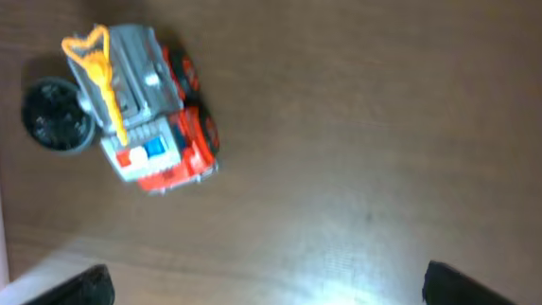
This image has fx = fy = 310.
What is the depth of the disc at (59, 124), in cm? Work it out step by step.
Physical size ≈ 5.1 cm
Endpoints: (38, 81), (72, 150)
Apparent size = sqrt((72 - 38)^2 + (150 - 81)^2) = 77 px
Depth = focal length * physical size / apparent size = 310 * 5.1 / 77 = 20.5 cm
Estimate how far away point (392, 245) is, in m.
0.260
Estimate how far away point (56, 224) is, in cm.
26.0
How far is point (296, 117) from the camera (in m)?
0.235
